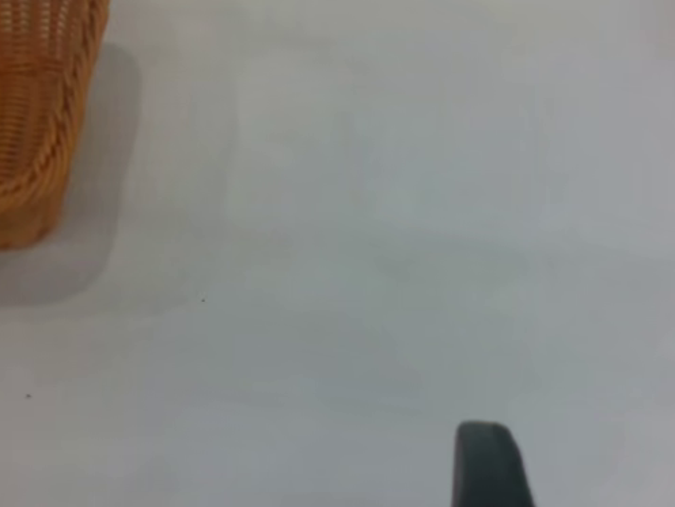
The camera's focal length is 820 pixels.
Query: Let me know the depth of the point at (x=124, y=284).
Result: 0.464 m
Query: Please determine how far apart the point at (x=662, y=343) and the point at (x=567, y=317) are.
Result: 0.054 m
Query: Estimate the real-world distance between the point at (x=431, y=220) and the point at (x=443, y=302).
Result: 0.056 m
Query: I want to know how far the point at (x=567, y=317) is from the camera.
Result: 0.478 m
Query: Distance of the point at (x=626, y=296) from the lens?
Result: 0.488 m
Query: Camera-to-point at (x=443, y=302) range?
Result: 0.476 m
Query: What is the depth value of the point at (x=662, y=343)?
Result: 0.474 m
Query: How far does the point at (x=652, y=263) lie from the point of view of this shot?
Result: 0.502 m
